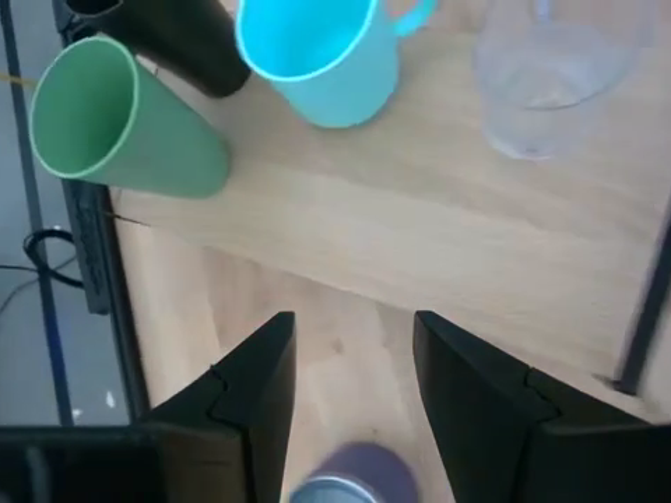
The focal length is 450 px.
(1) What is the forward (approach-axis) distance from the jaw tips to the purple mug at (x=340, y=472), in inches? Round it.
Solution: 8
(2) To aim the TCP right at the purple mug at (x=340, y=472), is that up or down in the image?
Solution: down
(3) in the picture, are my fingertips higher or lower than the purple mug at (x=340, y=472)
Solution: higher
